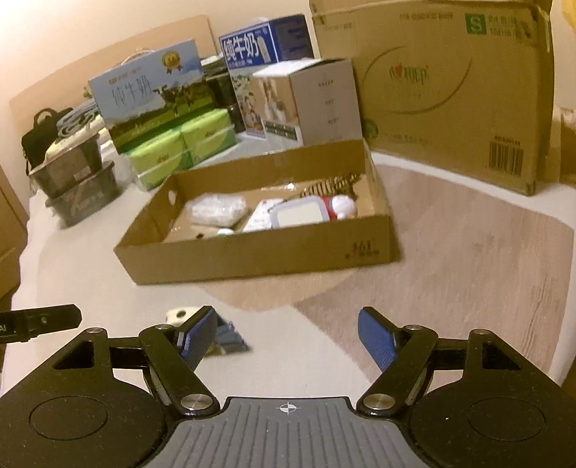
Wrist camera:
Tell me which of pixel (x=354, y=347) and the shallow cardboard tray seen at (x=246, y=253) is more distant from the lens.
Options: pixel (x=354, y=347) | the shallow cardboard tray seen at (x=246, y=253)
the shallow cardboard tray seen at (x=246, y=253)
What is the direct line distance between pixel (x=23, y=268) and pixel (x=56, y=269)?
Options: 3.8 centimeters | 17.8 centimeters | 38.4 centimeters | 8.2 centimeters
17.8 centimeters
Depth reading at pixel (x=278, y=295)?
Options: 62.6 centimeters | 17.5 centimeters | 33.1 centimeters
33.1 centimeters
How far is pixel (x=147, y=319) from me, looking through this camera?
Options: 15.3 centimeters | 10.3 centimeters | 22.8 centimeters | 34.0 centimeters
34.0 centimeters
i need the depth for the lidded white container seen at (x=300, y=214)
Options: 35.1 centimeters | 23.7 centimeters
35.1 centimeters
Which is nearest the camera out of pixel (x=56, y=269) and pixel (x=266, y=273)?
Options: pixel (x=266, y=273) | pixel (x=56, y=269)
pixel (x=266, y=273)
